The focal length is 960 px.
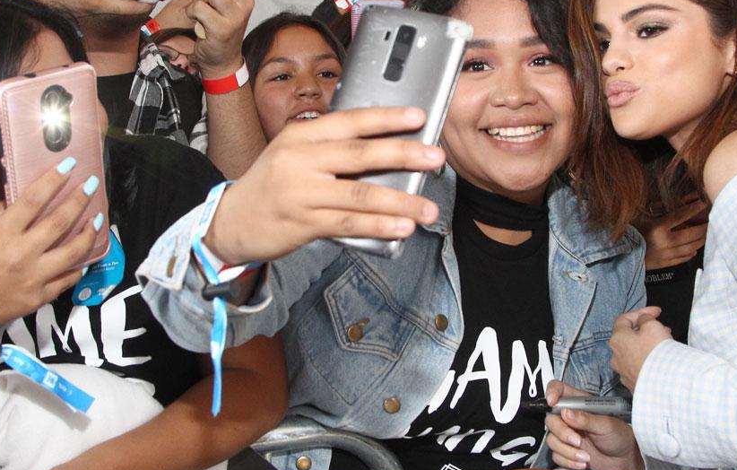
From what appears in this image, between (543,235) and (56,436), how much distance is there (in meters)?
0.83

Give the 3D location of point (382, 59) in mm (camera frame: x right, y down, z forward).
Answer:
(13, -166, 904)

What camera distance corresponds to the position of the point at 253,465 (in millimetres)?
1313

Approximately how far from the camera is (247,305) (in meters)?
1.01

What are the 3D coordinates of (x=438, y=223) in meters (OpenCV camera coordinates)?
(0.11, -0.02, 1.47)

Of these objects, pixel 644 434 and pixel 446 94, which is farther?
pixel 644 434

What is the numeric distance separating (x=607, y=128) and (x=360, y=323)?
1.60 ft

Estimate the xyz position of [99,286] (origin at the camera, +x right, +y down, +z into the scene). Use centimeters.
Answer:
(-35, 7, 127)

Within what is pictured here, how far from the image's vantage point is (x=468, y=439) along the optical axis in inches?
57.6

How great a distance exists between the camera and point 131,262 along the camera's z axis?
4.18 ft

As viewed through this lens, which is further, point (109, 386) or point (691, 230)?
point (691, 230)

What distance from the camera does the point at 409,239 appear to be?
1.45 m

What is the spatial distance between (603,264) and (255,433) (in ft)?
2.15

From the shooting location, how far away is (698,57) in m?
1.31

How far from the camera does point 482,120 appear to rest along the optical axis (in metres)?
1.47

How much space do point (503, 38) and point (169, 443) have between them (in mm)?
782

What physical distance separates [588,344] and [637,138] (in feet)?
1.18

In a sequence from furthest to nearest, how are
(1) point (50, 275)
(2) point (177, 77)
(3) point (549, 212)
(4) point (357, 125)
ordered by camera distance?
(2) point (177, 77) → (3) point (549, 212) → (1) point (50, 275) → (4) point (357, 125)

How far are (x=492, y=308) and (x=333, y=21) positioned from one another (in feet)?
4.56

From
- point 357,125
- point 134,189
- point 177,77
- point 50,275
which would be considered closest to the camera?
point 357,125

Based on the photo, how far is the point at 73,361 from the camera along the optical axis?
1.24 m

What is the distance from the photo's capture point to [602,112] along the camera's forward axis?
1.46 metres
